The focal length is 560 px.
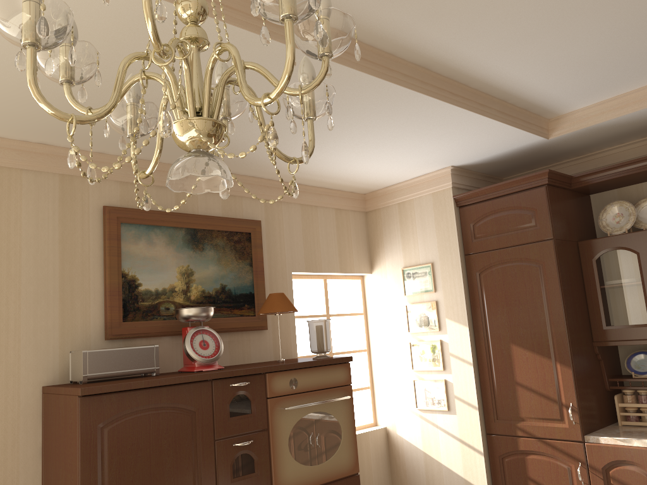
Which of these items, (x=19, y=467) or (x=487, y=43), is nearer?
(x=487, y=43)

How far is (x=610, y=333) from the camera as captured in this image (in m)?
3.21

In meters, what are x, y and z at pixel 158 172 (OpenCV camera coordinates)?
(-0.92, -0.39, 3.14)

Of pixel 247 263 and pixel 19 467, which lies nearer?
pixel 19 467

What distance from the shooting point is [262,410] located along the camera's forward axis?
2770 millimetres

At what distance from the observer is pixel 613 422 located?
3.29 metres

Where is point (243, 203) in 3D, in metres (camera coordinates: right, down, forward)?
(-0.50, -0.24, 3.51)

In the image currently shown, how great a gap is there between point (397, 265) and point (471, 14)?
218 cm

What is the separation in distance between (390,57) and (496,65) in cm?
52

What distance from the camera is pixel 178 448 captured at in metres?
2.46

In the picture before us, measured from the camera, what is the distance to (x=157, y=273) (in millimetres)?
3024

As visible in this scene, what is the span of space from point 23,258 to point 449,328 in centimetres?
249

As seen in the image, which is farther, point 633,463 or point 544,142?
point 544,142

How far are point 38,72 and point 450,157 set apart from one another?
91.2 inches

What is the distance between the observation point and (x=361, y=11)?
1995 millimetres

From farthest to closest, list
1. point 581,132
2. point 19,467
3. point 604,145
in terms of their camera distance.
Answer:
point 604,145
point 581,132
point 19,467

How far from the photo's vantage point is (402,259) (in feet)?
13.0

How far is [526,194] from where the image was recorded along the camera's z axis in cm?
333

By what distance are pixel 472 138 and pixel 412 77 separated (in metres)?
0.86

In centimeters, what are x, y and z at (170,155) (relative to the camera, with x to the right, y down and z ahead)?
(-82, -47, 302)

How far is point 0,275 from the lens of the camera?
2.54 meters

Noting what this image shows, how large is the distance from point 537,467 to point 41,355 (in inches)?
107

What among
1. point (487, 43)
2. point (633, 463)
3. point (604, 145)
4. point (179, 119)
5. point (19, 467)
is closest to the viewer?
point (179, 119)
